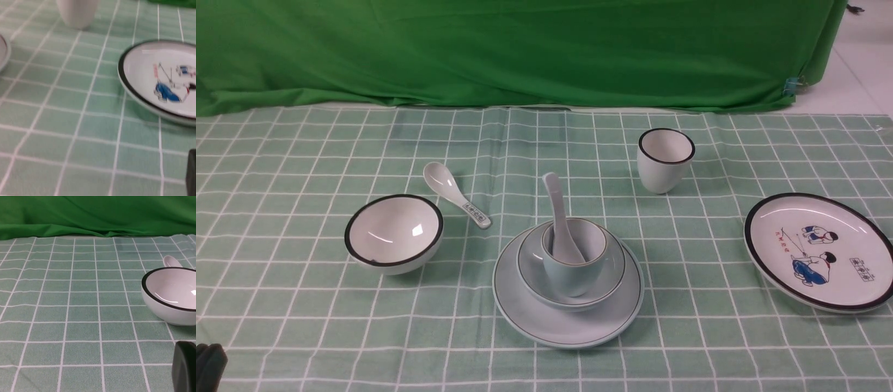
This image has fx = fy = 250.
nearer the camera? point (11, 33) or point (191, 82)
Format: JSON
Answer: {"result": "point (191, 82)"}
nearer the camera? point (80, 159) or the cartoon plate at (184, 79)
Format: JSON
Answer: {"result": "point (80, 159)"}
nearer the camera? point (4, 156) or point (115, 56)
Format: JSON
Answer: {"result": "point (4, 156)"}
nearer the camera? point (109, 119) or point (13, 9)
Format: JSON
Answer: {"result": "point (109, 119)"}
Point (191, 82) from the cartoon plate at (184, 79), distance (centimetres)? Roughly is fine. Format: JSON
Answer: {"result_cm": 1}
